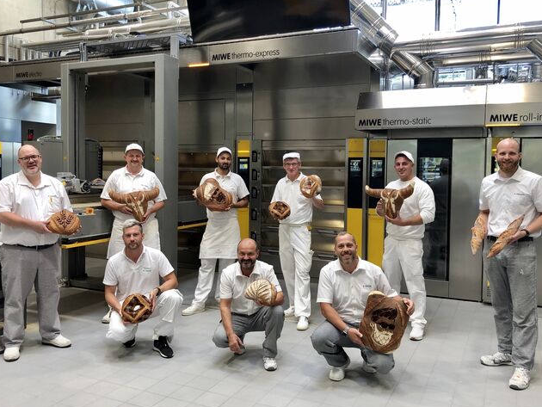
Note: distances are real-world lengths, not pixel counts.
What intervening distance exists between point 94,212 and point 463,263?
4.17 m

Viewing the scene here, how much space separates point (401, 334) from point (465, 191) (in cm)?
308

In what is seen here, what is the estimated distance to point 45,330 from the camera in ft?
13.2

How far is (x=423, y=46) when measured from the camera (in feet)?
18.0

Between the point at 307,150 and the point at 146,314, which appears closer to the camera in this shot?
the point at 146,314

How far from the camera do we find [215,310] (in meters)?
5.15

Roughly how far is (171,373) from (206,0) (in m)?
4.12

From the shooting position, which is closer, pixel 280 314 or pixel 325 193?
pixel 280 314

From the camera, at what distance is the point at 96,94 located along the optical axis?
827 centimetres

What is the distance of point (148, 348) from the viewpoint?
400 centimetres

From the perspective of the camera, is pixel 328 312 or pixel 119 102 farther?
pixel 119 102

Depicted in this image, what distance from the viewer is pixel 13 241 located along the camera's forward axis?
12.3ft

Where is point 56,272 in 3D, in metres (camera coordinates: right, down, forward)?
(-1.78, 0.57, 4.04)

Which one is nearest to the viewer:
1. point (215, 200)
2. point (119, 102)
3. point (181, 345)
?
point (181, 345)

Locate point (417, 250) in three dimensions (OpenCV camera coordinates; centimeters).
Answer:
(136, 44, 448)

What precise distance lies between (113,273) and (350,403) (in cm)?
206

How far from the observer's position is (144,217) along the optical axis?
185 inches

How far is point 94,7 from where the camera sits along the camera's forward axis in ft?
29.3

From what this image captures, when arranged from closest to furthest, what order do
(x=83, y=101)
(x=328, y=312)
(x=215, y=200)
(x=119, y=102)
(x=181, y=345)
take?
(x=328, y=312) < (x=181, y=345) < (x=215, y=200) < (x=83, y=101) < (x=119, y=102)

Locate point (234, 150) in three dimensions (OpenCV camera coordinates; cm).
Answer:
(-55, -80, 725)

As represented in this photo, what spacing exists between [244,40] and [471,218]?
11.1 ft

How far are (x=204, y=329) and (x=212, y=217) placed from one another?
4.21 ft

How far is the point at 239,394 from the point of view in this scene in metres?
3.16
